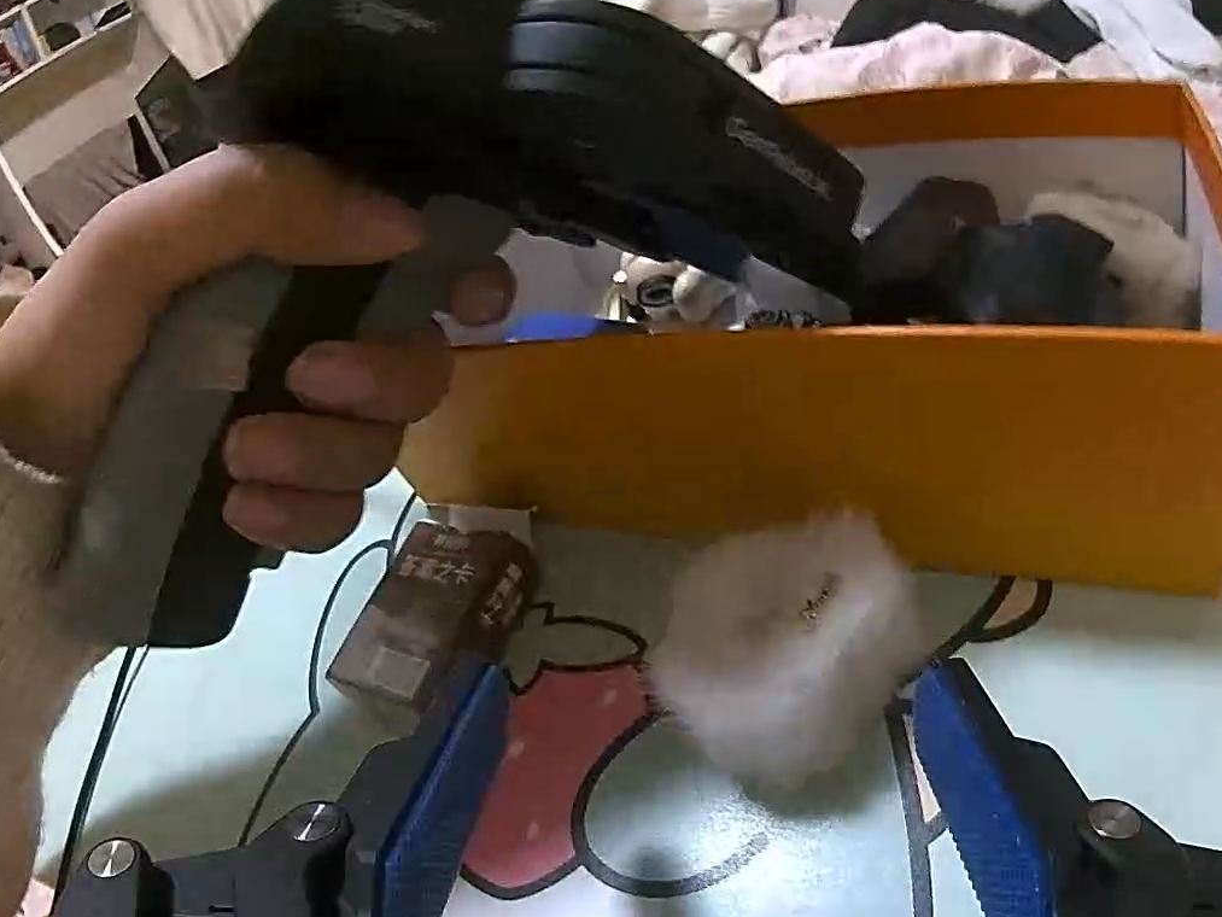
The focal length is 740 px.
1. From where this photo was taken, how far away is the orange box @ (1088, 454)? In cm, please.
Looks like 11.7 centimetres.
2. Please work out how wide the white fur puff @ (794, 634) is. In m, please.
Close to 0.051 metres.
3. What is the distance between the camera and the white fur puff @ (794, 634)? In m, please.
0.134 metres from the camera.
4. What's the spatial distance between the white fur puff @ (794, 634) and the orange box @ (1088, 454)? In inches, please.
It comes to 2.5 inches.
